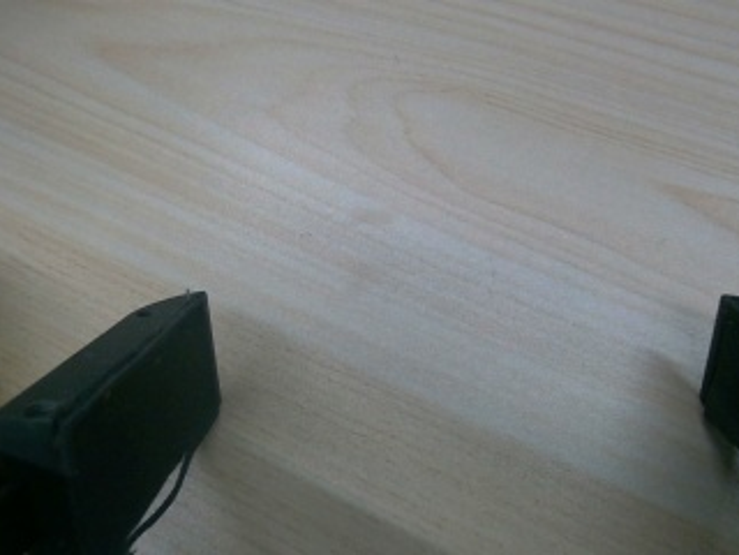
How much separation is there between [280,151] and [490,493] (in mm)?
92

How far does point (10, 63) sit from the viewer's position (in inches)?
5.88

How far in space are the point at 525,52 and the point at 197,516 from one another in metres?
0.139

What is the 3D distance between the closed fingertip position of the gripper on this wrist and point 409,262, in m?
0.015

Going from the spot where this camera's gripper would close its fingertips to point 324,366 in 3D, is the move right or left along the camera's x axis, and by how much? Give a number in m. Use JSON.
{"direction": "left", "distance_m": 0.027}

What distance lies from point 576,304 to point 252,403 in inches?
2.75

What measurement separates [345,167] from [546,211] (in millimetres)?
50

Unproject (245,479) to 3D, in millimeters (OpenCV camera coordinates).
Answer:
(-22, 37, 94)

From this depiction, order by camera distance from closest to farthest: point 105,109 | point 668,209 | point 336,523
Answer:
point 336,523 → point 668,209 → point 105,109

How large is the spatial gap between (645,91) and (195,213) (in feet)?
0.397

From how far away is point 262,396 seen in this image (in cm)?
10.0

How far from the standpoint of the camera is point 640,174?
11.8cm

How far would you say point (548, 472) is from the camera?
0.295 ft

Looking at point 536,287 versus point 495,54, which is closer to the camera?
point 536,287

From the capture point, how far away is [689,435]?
91 millimetres

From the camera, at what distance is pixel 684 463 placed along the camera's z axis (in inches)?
3.49

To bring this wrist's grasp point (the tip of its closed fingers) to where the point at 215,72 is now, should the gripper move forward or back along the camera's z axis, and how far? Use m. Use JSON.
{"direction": "forward", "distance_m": 0.031}

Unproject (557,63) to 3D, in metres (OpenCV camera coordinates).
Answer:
(0.053, -0.060, 0.136)

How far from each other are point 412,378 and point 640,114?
0.093 meters

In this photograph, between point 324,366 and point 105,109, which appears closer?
point 324,366

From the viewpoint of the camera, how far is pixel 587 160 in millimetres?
121

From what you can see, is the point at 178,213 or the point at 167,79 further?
the point at 167,79

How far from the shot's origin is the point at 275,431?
97 mm

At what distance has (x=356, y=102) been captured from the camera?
134 mm

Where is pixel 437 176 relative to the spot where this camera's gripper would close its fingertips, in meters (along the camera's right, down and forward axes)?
(-0.002, -0.033, 0.010)

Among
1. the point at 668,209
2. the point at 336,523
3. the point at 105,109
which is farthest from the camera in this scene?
the point at 105,109

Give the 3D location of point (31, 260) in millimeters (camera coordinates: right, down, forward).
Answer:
(-76, -4, 119)
